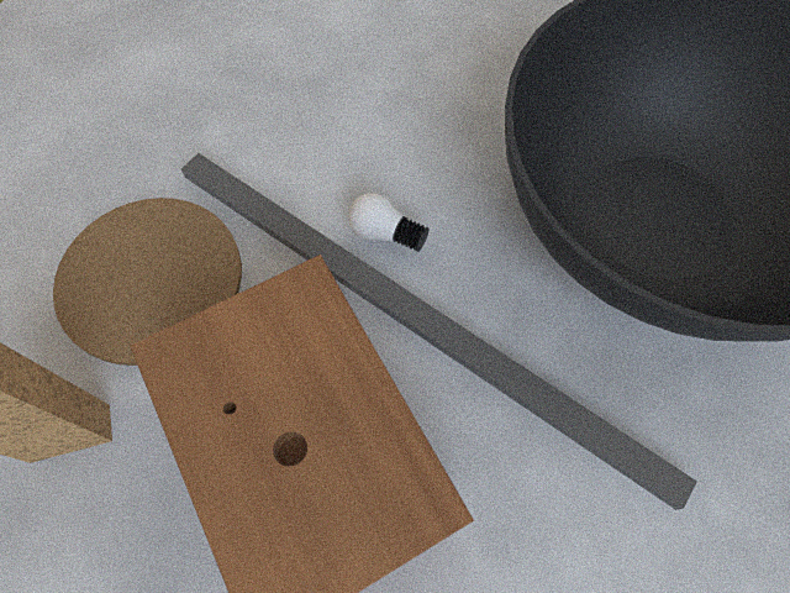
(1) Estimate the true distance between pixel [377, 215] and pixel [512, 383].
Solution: 10.2 cm
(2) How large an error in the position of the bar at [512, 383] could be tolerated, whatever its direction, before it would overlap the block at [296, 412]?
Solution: 1.4 cm
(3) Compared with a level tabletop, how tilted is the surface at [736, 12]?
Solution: 80°
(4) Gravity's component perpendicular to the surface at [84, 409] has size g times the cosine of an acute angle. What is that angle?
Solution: 90°
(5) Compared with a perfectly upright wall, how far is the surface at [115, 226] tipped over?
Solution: 90°
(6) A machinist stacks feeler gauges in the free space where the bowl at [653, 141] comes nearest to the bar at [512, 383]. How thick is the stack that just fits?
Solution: 4.4 cm
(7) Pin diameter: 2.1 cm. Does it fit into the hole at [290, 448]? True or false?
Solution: false
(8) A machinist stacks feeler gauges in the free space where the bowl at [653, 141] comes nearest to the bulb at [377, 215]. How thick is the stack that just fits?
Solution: 4.7 cm
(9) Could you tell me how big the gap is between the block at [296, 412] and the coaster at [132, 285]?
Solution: 1.5 cm
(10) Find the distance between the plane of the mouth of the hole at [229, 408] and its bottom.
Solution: 0.9 cm
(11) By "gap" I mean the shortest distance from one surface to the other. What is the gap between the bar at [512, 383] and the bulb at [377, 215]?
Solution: 0.9 cm
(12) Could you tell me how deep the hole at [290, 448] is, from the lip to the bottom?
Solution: 1.1 cm
